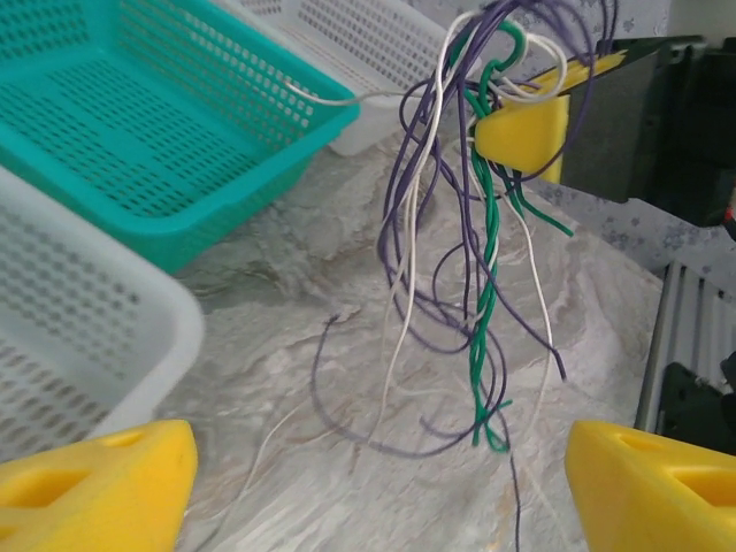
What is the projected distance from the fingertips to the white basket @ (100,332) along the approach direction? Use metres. 0.159 m
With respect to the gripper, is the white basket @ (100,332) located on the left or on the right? left
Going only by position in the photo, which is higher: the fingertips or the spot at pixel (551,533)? the fingertips
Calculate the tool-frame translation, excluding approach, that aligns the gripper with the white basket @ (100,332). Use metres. left by 0.168 m / down by 0.076 m
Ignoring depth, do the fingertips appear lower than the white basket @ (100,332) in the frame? yes
